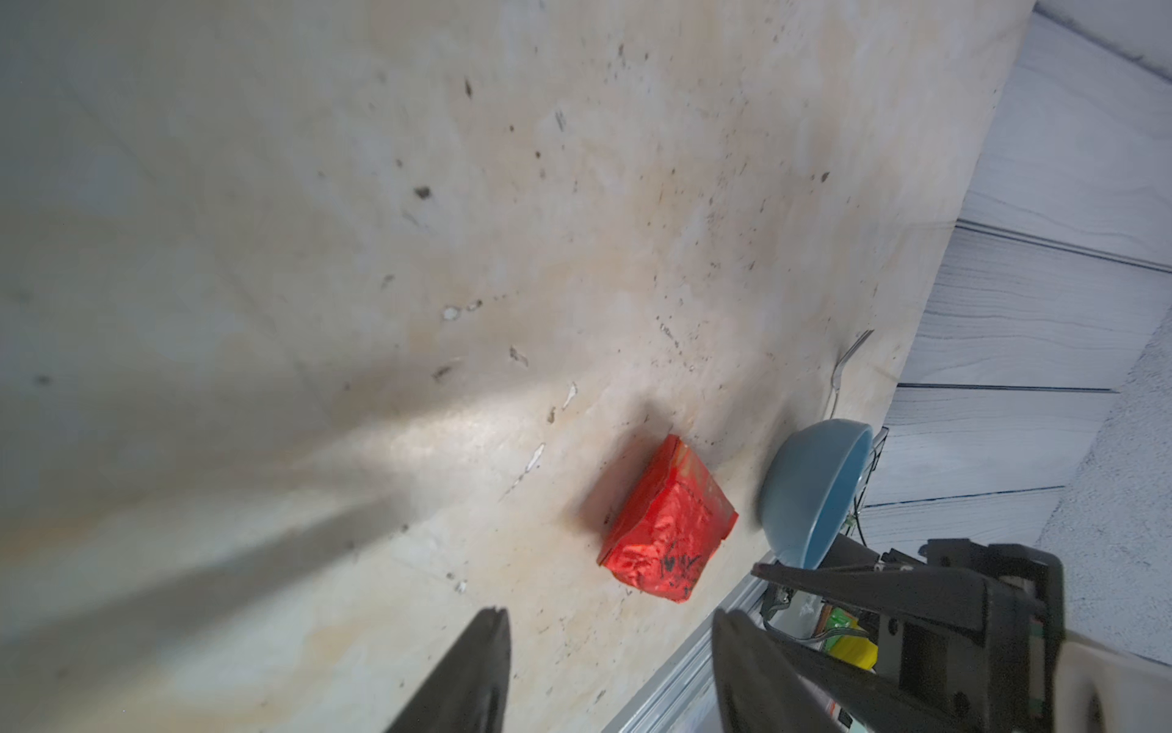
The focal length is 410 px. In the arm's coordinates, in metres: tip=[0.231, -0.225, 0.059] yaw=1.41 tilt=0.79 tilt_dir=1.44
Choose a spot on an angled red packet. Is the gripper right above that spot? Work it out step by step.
Angled red packet: at (677, 517)
Spot straight below the gripper: (491, 516)
Error right in the image ≈ 0.065 m
Error up in the image ≈ -0.027 m
Image right, in the arm's axes = (cos(yaw), sin(yaw)) = (cos(1.41), sin(1.41)) = (0.160, 0.987)
Image up, in the arm's axes = (-sin(yaw), cos(yaw)) = (-0.987, 0.160)
Move = error right * image right + error up * image up = 0.065 * (0.160, 0.987) + (-0.027) * (-0.987, 0.160) = (0.037, 0.060) m
New position = tip + move = (0.231, -0.225) + (0.037, 0.060) = (0.268, -0.165) m
Length of the move = sqrt(0.037^2 + 0.060^2) = 0.070 m
Lined up (within 0.02 m)? 0.070 >= 0.02, so no
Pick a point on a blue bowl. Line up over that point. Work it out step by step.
Blue bowl: at (820, 462)
Spot straight below the gripper: (491, 516)
Error right in the image ≈ 0.220 m
Error up in the image ≈ -0.075 m, after correcting for the viewing angle (in raw pixels, the point is above the landing spot)
Image right, in the arm's axes = (cos(yaw), sin(yaw)) = (cos(1.41), sin(1.41)) = (0.160, 0.987)
Image up, in the arm's axes = (-sin(yaw), cos(yaw)) = (-0.987, 0.160)
Move = error right * image right + error up * image up = 0.220 * (0.160, 0.987) + (-0.075) * (-0.987, 0.160) = (0.109, 0.205) m
New position = tip + move = (0.231, -0.225) + (0.109, 0.205) = (0.340, -0.020) m
Length of the move = sqrt(0.109^2 + 0.205^2) = 0.232 m
Lined up before the move (within 0.02 m)? 0.232 >= 0.02, so no
